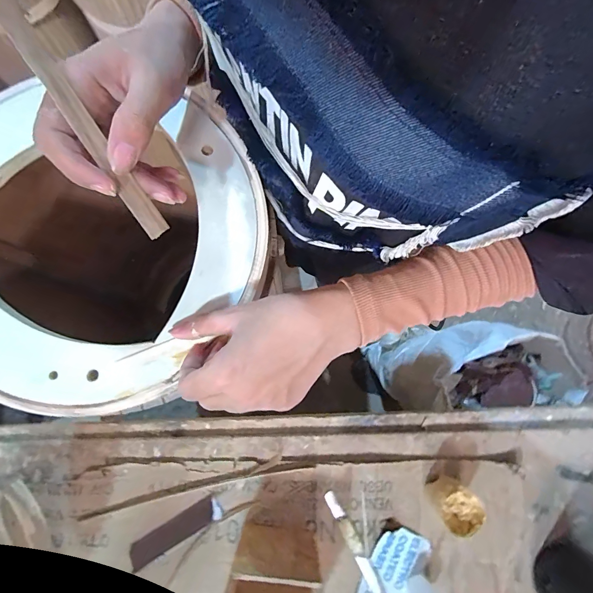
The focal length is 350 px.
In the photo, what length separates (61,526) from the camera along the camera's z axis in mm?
481

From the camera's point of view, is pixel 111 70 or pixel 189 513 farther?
pixel 189 513

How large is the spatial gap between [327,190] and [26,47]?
0.173 m

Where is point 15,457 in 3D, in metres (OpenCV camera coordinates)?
(-0.411, 0.236, 0.507)

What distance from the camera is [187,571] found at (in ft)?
1.565

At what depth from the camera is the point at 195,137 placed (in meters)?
0.315

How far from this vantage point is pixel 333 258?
375 mm

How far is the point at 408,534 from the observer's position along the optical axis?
483mm

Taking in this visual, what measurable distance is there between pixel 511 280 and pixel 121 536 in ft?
1.889

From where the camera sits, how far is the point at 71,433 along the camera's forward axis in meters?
0.520

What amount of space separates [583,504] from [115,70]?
28.99 inches

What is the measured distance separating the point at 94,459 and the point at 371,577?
1.388 ft

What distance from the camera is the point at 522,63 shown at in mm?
115

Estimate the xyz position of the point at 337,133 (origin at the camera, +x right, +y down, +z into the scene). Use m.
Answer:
(0.020, -0.080, 0.171)

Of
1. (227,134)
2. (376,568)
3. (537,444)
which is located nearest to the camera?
(227,134)

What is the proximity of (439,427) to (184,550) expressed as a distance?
1.316 ft

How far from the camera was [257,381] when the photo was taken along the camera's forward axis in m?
0.236

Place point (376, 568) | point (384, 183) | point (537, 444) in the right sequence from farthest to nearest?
point (537, 444)
point (376, 568)
point (384, 183)

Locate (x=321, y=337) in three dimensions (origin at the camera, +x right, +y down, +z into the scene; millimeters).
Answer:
(18, 29, 243)

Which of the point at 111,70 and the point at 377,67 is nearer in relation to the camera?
the point at 377,67

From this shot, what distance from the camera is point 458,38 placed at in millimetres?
120

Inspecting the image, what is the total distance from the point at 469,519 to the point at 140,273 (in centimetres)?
74.4

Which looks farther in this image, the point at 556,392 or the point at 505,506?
the point at 556,392
